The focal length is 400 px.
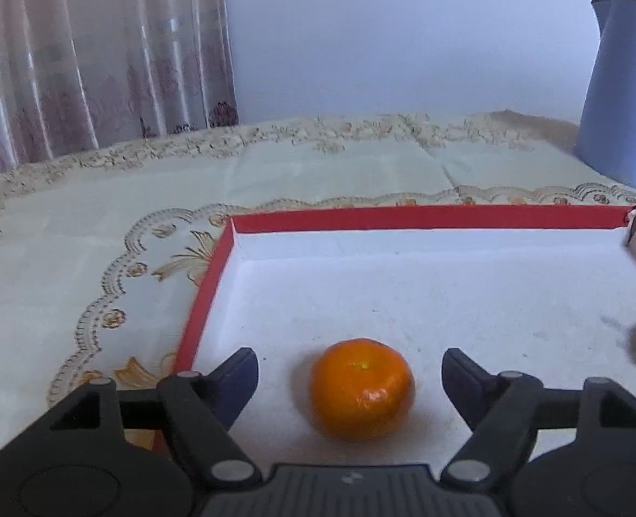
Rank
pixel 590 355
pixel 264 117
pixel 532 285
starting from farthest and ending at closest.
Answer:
1. pixel 264 117
2. pixel 532 285
3. pixel 590 355

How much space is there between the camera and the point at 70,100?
720mm

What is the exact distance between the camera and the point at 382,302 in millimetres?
237

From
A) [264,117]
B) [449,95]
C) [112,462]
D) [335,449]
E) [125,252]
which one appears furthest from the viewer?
[264,117]

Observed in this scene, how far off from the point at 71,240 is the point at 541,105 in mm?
1077

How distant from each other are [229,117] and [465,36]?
77.1 centimetres

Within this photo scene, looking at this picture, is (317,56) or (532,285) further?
(317,56)

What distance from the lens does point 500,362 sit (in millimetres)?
194

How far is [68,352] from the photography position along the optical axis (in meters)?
0.217

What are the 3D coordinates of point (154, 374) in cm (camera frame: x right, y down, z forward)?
(-9.1, 6.3, 20.4)

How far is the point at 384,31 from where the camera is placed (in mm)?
939

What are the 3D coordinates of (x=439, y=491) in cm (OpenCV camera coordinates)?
(1.9, 3.7, 5.4)

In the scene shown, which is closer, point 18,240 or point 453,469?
point 453,469

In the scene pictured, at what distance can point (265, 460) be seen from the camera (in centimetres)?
16.2

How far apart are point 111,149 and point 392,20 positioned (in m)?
0.784

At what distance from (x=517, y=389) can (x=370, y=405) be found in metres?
0.072

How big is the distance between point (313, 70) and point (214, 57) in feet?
1.069

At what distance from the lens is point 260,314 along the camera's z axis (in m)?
0.236

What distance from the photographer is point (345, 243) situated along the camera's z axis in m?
0.269

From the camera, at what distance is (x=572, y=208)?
254 mm

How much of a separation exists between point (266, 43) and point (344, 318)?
1.083 metres

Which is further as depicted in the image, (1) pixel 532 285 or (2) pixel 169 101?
(2) pixel 169 101

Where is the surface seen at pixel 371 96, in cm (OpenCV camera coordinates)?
(14.5, -45.6, 106.2)
